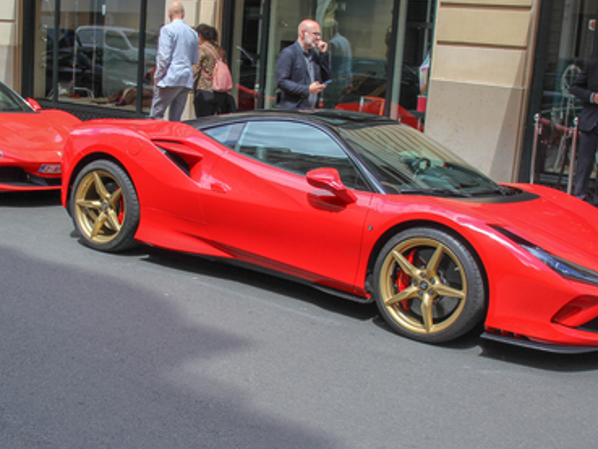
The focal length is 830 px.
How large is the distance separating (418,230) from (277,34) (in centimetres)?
828

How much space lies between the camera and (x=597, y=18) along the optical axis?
9.39 meters

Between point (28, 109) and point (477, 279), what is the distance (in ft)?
19.8

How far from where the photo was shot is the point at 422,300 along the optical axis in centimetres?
485

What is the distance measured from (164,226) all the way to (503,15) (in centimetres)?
585

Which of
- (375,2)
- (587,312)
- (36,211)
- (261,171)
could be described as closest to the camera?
(587,312)

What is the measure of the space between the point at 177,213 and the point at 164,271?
0.47 m

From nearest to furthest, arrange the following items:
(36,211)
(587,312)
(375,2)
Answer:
(587,312) < (36,211) < (375,2)

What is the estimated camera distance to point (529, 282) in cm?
444

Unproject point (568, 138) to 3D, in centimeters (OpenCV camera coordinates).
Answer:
(310, -99, 984)

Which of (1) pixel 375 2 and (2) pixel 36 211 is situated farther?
(1) pixel 375 2

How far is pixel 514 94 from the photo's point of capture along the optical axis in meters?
9.92

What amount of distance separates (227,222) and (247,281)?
1.84 ft

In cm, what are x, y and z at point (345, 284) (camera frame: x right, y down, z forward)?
(28, 37, 509)

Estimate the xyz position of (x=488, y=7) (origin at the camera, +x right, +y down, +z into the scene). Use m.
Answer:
(2.26, -2.60, 10.13)

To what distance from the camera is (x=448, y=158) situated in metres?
5.78

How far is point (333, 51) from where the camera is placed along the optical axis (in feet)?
38.7

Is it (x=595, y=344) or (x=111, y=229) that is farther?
(x=111, y=229)

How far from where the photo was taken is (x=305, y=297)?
566cm

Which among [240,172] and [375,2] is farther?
[375,2]

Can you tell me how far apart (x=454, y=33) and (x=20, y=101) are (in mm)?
5275

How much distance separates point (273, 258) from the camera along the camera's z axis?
5.38 m

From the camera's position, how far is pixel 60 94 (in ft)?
50.4
